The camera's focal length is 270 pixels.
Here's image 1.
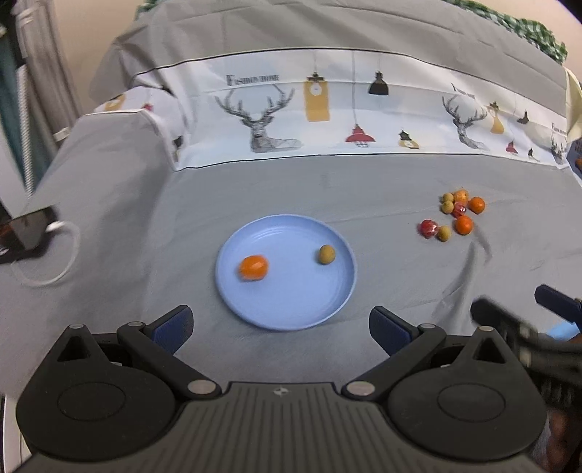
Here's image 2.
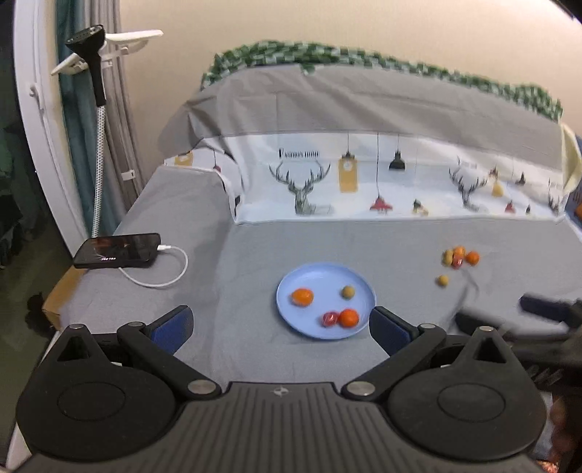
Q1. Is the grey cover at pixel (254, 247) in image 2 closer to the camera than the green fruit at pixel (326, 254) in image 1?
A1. no

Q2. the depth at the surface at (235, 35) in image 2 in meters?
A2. 0.752

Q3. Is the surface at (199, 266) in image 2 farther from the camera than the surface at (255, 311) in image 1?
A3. yes

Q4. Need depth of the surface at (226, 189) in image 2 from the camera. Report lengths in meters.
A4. 0.701

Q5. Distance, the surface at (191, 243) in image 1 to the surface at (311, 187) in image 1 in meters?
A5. 0.257

